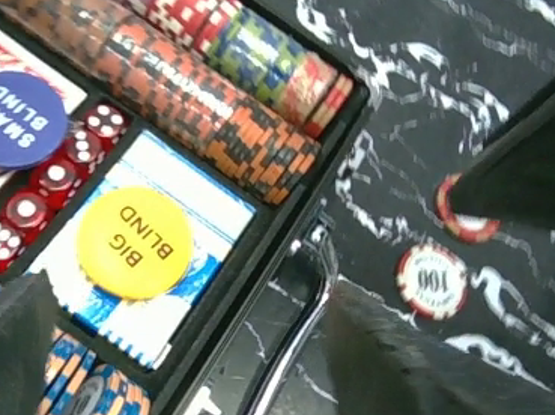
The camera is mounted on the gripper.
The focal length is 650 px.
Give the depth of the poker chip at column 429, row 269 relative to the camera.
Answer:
14 in.
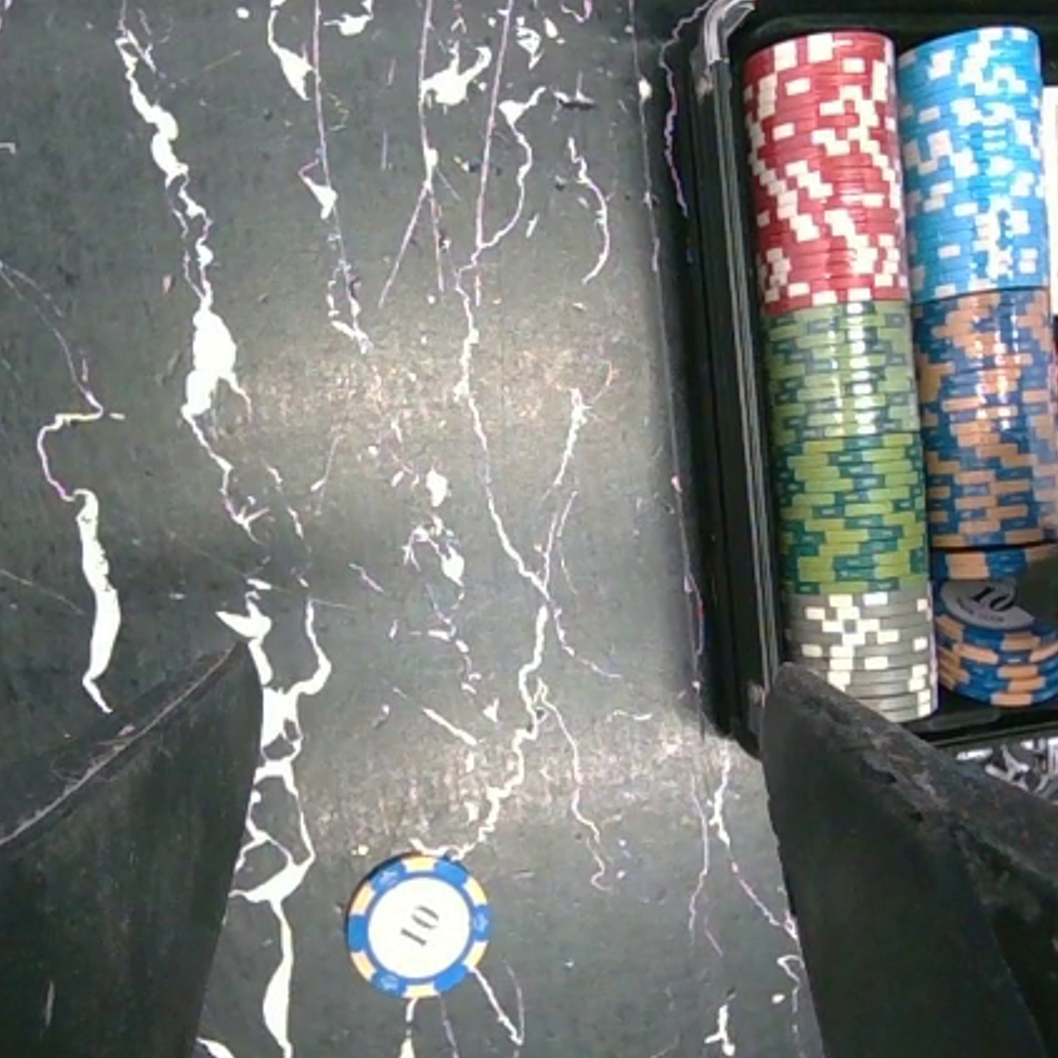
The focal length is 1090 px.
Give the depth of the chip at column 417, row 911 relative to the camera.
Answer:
12 in.
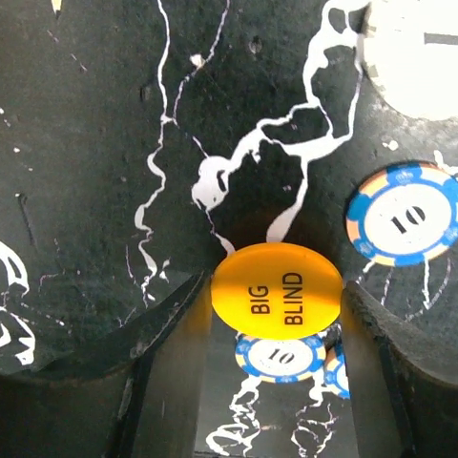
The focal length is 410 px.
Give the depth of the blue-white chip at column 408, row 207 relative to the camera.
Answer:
5 in.
